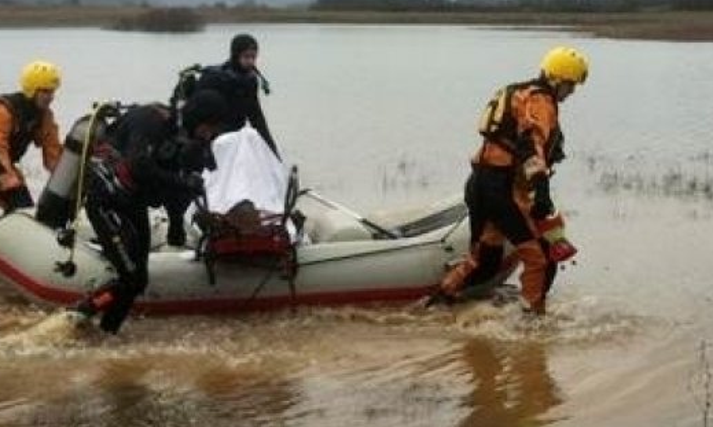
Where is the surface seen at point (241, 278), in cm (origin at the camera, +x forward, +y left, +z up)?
(855, 75, -42)

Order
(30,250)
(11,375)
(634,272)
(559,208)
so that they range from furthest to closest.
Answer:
(559,208), (634,272), (30,250), (11,375)

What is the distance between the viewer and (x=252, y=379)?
7203mm

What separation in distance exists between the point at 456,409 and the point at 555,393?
65 cm

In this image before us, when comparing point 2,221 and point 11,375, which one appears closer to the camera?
point 11,375

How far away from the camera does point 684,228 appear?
12289 millimetres

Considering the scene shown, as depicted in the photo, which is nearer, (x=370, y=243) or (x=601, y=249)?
(x=370, y=243)

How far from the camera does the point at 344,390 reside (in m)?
6.97

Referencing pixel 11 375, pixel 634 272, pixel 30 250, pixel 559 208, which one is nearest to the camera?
pixel 11 375

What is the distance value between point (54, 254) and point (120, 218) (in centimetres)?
109

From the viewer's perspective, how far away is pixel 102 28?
7462 centimetres

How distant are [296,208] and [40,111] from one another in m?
2.00

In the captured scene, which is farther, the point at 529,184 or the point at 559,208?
the point at 559,208

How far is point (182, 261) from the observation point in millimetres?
8512

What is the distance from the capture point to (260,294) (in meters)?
8.59

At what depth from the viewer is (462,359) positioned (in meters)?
7.66

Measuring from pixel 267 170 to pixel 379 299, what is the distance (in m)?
1.16

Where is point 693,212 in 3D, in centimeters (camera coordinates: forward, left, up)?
(1320, -344, 1)

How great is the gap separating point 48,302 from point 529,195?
3207mm

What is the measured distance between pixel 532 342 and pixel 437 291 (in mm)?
981

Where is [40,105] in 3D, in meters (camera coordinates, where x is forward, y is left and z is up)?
(9.54, 2.30, 0.79)

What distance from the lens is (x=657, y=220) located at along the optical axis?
1277 centimetres

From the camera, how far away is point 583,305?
906 centimetres
